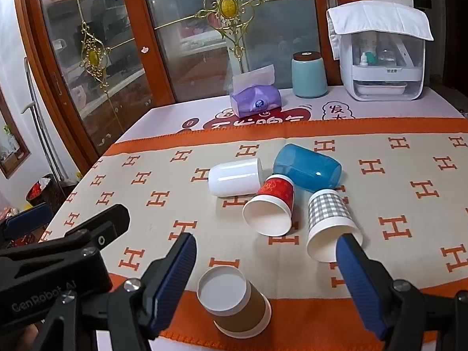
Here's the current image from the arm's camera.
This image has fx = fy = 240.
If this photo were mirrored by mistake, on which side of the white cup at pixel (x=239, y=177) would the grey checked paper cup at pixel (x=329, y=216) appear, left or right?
left

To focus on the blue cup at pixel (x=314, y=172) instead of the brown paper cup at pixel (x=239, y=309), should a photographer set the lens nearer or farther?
farther

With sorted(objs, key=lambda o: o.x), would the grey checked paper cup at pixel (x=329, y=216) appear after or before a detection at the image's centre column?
after

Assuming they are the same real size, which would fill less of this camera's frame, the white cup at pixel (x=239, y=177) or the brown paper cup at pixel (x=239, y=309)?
the white cup

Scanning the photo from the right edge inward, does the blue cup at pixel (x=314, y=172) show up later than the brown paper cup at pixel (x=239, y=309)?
no

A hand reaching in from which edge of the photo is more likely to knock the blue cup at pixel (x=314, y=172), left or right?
right

